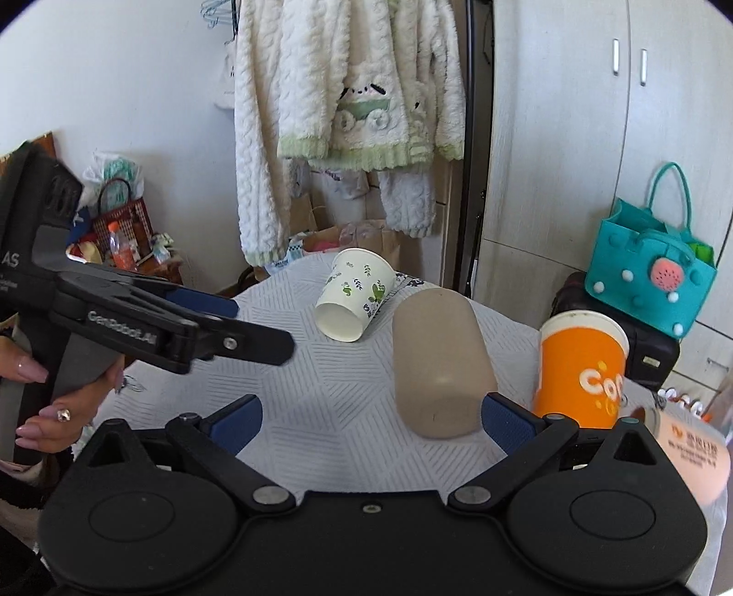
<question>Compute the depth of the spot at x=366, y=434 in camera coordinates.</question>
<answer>Approximately 25.9 cm.</answer>
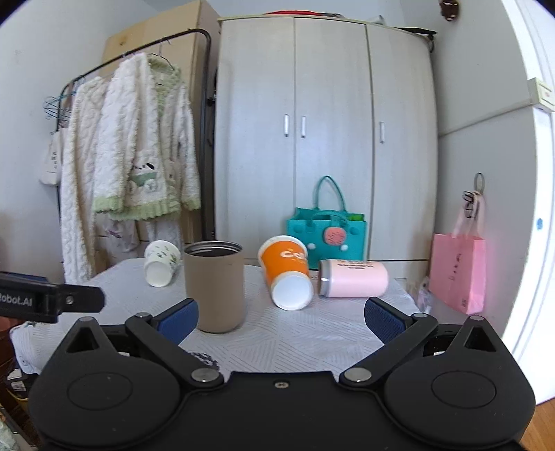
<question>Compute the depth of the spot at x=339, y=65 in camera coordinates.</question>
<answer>Approximately 95.3 cm.</answer>
